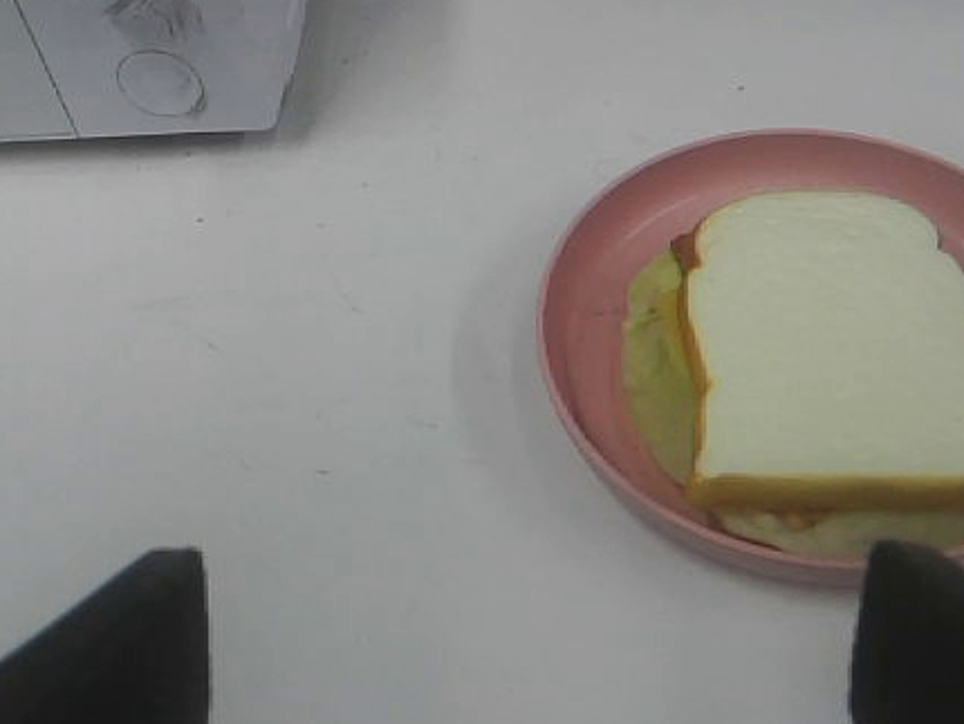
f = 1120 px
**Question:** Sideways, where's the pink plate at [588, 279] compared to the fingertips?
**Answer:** Right: 3.0cm

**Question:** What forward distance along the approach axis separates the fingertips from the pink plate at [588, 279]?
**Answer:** 32.8cm

